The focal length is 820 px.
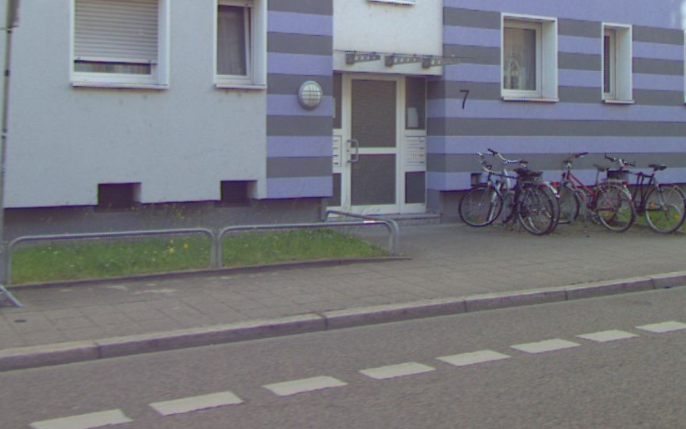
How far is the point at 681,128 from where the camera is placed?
640 inches

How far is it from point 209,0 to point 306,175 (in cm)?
277

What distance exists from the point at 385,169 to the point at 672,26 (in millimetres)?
6786

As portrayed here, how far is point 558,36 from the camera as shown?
14359 mm

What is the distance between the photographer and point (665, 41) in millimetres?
15848

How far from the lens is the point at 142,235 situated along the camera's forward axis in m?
9.57

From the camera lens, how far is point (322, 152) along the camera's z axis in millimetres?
11932

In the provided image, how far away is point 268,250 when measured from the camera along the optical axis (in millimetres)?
8994

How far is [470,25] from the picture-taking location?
13232 millimetres

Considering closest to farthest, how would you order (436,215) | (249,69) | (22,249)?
(22,249), (249,69), (436,215)

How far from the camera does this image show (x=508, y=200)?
12.5m

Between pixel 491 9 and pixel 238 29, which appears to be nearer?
pixel 238 29

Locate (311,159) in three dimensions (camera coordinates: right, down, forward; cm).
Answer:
(-46, -76, 1182)

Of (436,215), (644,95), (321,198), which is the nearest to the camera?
(321,198)

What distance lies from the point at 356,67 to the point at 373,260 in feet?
14.8

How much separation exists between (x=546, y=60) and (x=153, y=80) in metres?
7.16

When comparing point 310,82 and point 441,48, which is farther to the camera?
point 441,48

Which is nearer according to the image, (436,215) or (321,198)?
(321,198)

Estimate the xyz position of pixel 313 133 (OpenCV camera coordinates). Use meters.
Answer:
(-0.44, -1.12, 11.81)

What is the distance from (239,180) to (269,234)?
1.93m

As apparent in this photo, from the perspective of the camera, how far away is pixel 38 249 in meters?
8.63

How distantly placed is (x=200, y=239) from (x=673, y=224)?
7.23 meters

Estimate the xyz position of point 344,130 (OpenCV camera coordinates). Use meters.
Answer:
(0.00, -1.25, 12.60)
